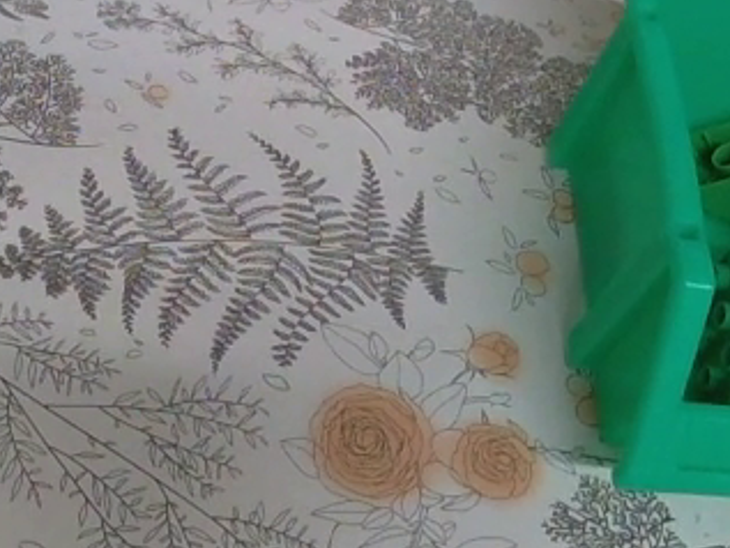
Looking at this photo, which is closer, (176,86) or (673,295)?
(673,295)

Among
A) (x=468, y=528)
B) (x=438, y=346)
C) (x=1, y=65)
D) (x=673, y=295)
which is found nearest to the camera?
(x=673, y=295)

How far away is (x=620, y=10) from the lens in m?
0.437

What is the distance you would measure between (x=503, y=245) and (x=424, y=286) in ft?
0.126

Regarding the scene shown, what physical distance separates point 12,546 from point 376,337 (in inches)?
5.28

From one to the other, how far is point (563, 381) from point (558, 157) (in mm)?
96

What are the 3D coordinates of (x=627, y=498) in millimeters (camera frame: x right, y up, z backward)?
(86, -74, -296)

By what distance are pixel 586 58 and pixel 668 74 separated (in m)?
0.124

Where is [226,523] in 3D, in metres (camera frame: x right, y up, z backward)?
(-0.041, -0.075, -0.262)

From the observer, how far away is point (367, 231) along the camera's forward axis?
1.092 feet

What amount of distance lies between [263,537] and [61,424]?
71 millimetres

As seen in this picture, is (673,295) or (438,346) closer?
(673,295)

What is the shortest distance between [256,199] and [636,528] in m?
0.173

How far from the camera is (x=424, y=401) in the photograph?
11.78 inches

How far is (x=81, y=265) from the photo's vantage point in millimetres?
299

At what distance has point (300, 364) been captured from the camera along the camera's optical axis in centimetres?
29.7

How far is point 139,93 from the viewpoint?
0.346 m

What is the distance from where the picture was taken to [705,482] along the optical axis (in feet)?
0.882

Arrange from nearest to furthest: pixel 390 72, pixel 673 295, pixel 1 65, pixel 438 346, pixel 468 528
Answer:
pixel 673 295 → pixel 468 528 → pixel 438 346 → pixel 1 65 → pixel 390 72

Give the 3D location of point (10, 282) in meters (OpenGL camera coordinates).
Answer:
(-0.117, -0.003, -0.290)

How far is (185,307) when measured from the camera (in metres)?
0.299

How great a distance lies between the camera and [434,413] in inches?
11.72

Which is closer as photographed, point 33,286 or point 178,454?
point 178,454
